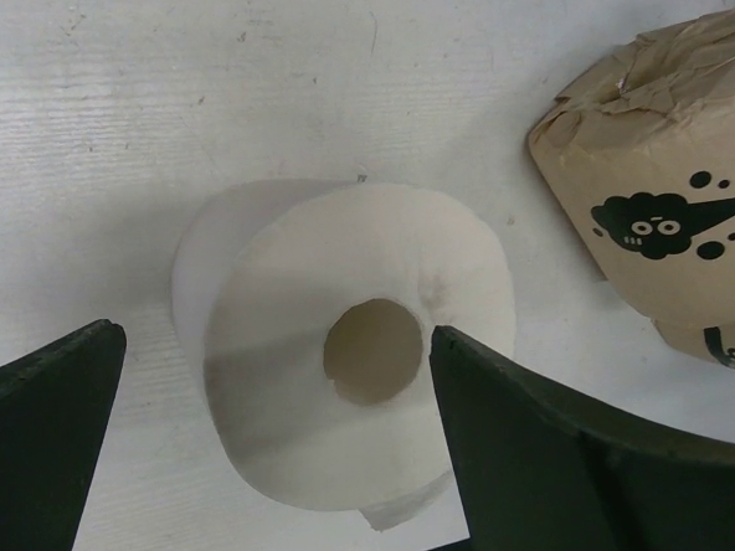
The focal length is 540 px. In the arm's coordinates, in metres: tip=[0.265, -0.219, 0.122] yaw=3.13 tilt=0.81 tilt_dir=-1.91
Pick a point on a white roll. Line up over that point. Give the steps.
White roll: at (327, 267)
Going straight down, the gripper lands at: (265, 327)
Error right in the image ≈ 0.019 m
Error up in the image ≈ 0.017 m
Image right, in the arm's axes = (cos(yaw), sin(yaw)) = (cos(3.13), sin(3.13)) = (-1.000, 0.012)
Image up, in the arm's axes = (-sin(yaw), cos(yaw)) = (-0.012, -1.000)
Move = error right · image right + error up · image up = 0.019 · (-1.000, 0.012) + 0.017 · (-0.012, -1.000) = (-0.019, -0.017) m
Goal = tip + move = (0.265, -0.219) + (-0.019, -0.017) = (0.246, -0.236) m
Length of the move = √((-0.019)² + (-0.017)²) = 0.025 m
Already lined up (within 0.02 m)? 0.025 ≥ 0.02, so no
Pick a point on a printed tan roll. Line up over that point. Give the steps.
Printed tan roll: at (673, 142)
Going straight down, the gripper lands at: (265, 327)
Error right in the image ≈ 0.171 m
Error up in the image ≈ 0.062 m
Image right, in the arm's axes = (cos(yaw), sin(yaw)) = (cos(3.13), sin(3.13)) = (-1.000, 0.012)
Image up, in the arm's axes = (-sin(yaw), cos(yaw)) = (-0.012, -1.000)
Move = error right · image right + error up · image up = 0.171 · (-1.000, 0.012) + 0.062 · (-0.012, -1.000) = (-0.172, -0.060) m
Goal = tip + move = (0.265, -0.219) + (-0.172, -0.060) = (0.093, -0.279) m
Length of the move = √((-0.172)² + (-0.060)²) = 0.182 m
Already lined up (within 0.02 m)? 0.182 ≥ 0.02, so no
